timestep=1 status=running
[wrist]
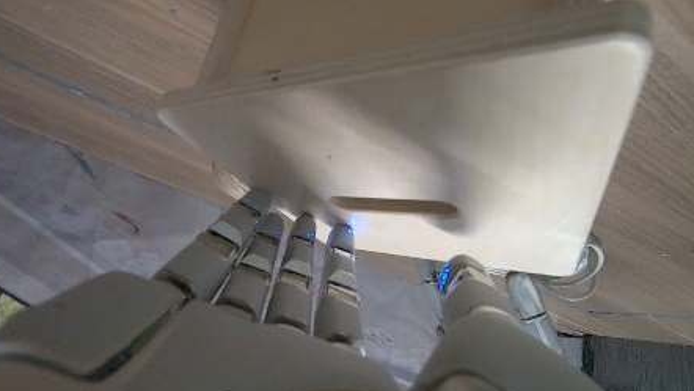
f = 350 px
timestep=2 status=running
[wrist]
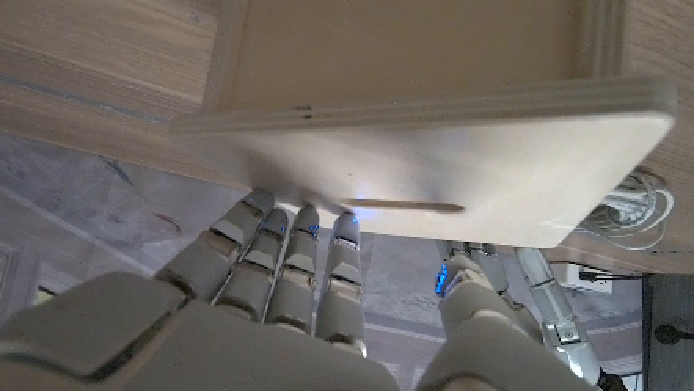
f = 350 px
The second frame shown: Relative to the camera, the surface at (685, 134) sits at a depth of 0.36 m.
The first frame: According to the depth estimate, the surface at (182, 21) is 0.29 m from the camera.
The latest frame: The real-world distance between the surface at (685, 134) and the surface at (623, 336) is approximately 1.09 m.
